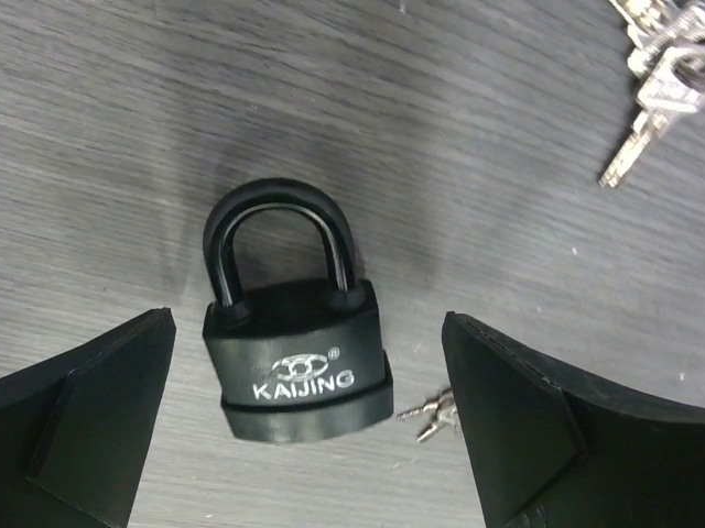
[request] To push the key at pixel x=666, y=98 off the farther of the photo's left and right edges, which side of it do I poke, right or left?
[reply] right
[request] If the key at pixel x=666, y=98 is handed over to where the black padlock at pixel x=290, y=334 sits, which way does it travel in the image, right or left?
[reply] left
